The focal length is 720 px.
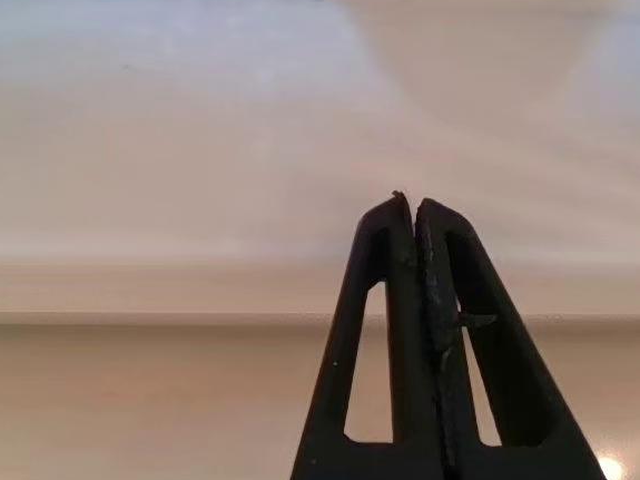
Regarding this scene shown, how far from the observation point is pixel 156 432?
188 millimetres

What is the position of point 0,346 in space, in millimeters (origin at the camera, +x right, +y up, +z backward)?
(-85, -28, -195)

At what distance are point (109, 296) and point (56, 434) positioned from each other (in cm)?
4.1

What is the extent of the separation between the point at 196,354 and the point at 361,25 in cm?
9.8

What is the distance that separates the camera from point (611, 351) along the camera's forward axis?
0.655ft

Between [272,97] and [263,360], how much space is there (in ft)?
0.227

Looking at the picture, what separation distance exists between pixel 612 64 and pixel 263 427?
0.135 metres

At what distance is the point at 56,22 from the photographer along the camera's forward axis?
190 millimetres

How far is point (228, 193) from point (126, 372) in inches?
2.22

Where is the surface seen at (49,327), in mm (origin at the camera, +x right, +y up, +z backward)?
(-72, -24, -197)

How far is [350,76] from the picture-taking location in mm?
191

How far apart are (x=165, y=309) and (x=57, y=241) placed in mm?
30

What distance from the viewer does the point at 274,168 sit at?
7.19 inches

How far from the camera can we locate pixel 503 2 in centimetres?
19.7

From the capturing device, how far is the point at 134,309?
18.0 centimetres

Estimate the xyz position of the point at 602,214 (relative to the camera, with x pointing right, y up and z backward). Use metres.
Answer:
(0.072, 0.007, -0.183)

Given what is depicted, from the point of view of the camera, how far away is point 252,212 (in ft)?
0.588

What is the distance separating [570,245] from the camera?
0.180 meters
